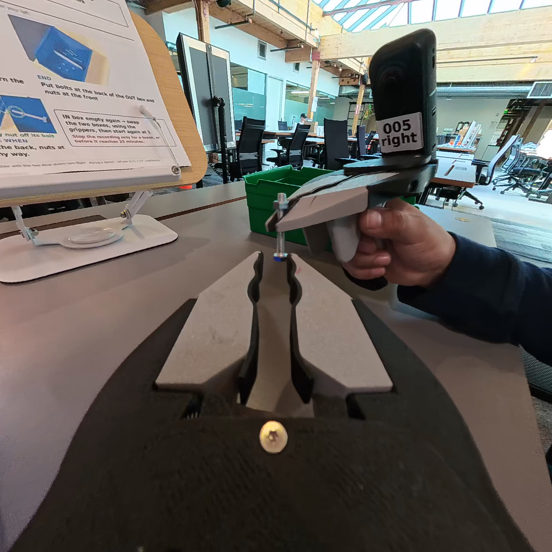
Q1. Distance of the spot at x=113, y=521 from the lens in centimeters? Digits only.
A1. 3.9

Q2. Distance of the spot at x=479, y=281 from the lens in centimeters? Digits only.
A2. 23.1

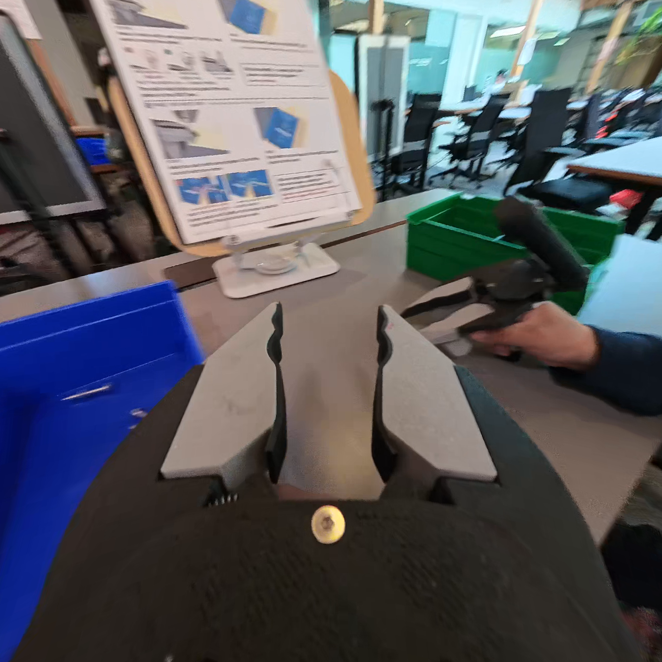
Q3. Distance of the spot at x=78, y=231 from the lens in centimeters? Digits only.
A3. 203.0

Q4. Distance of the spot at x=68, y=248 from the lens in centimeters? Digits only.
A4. 232.9

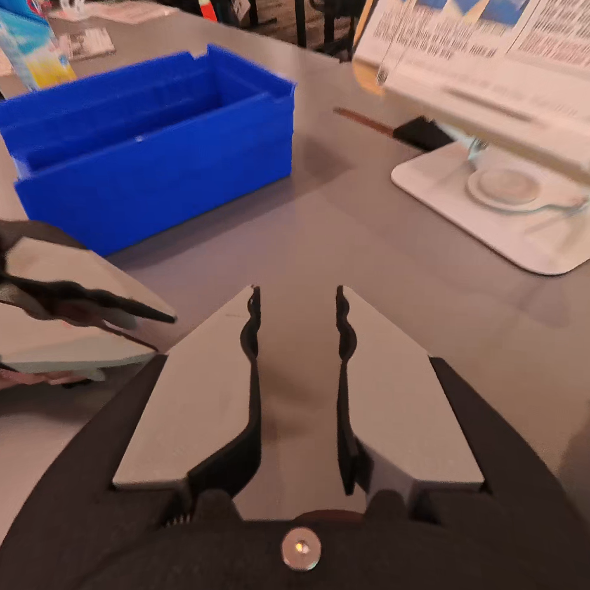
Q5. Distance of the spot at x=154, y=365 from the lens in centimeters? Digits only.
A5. 9.0

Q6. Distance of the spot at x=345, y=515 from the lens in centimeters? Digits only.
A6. 18.7

